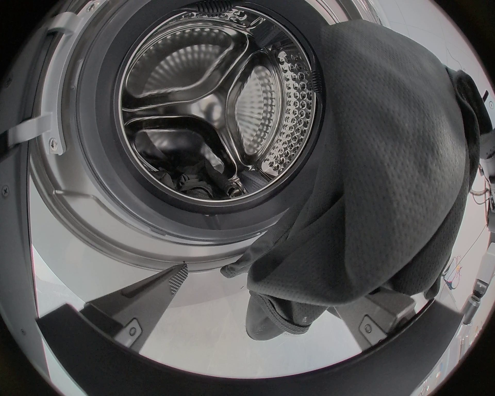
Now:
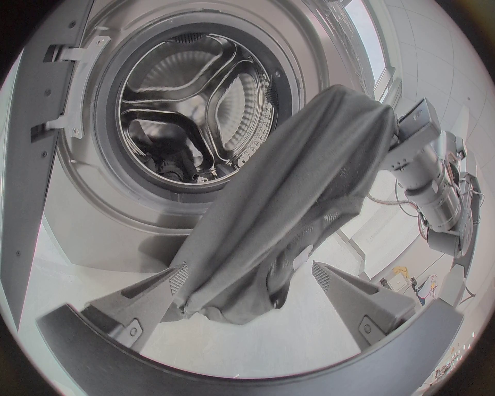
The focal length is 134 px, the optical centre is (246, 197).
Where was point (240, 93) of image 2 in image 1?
[257, 88]
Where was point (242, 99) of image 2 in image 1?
[260, 95]
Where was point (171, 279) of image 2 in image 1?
on the gripper
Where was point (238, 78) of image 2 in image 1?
[254, 72]
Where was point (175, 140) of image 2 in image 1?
[191, 150]
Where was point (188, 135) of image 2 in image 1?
[206, 141]
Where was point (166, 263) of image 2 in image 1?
hidden
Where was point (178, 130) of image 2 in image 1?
[193, 136]
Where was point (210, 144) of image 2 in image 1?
[231, 149]
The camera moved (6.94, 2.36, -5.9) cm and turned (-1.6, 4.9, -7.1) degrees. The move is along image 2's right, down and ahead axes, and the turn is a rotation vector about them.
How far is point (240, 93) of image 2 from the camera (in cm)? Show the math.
Match in image 1: (257, 88)
Lens distortion: too large to triangulate
Depth ≈ 40.5 cm
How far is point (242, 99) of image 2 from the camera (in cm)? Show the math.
Match in image 1: (260, 95)
Lens distortion: too large to triangulate
Depth ≈ 42.7 cm
